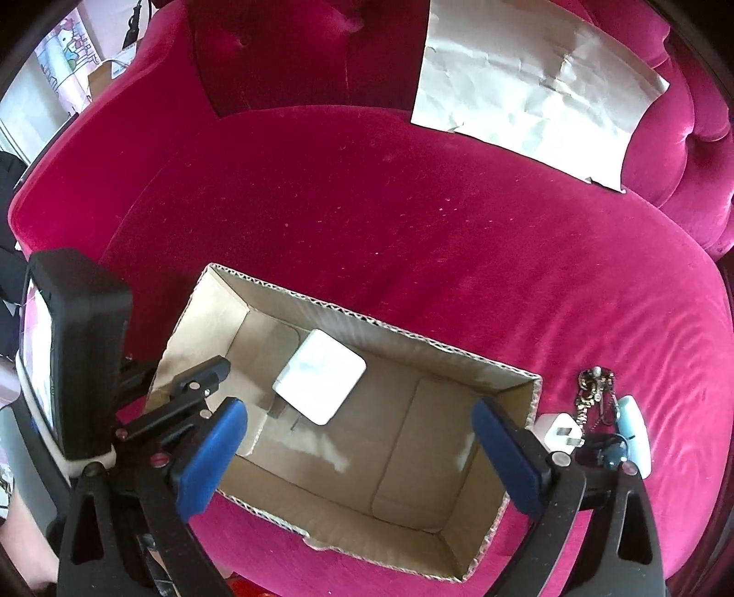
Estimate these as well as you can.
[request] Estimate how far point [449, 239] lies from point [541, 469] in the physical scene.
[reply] approx. 0.198 m
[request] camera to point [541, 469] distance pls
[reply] approx. 0.062 m
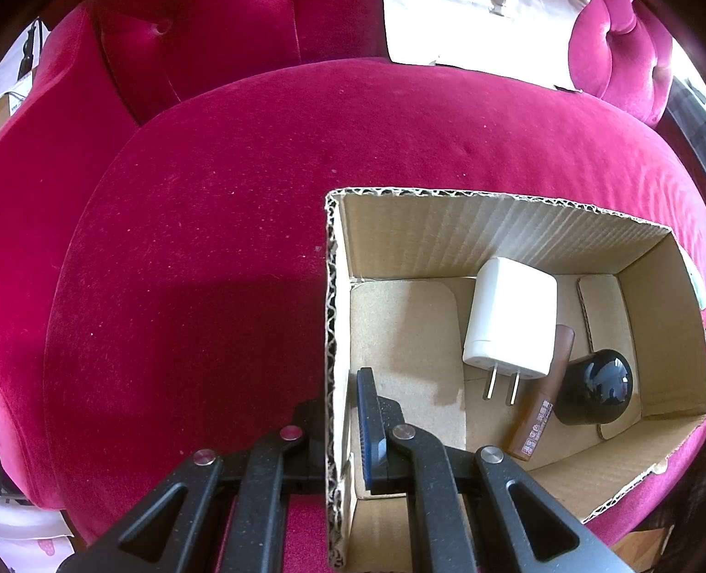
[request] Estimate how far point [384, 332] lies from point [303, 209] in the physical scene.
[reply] approx. 0.091 m
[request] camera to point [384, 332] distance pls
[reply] approx. 0.136 m
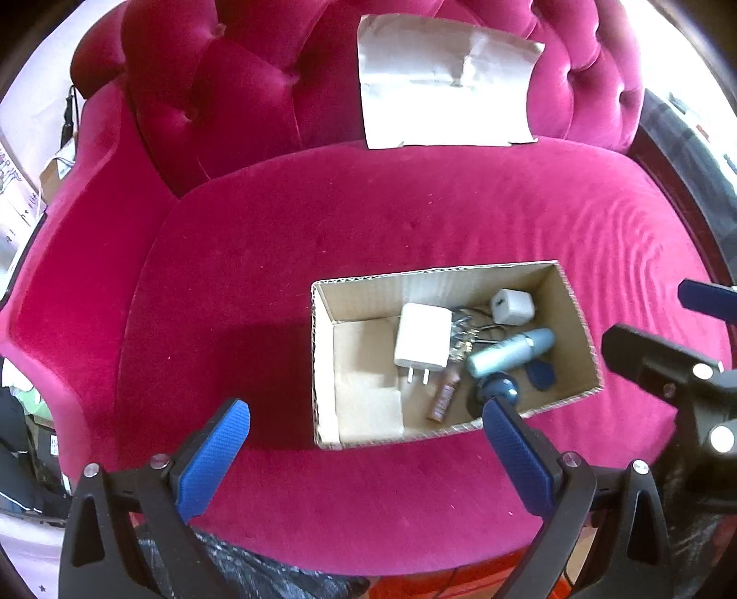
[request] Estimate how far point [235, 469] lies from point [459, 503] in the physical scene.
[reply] approx. 0.197 m
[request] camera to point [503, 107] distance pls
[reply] approx. 0.350 m
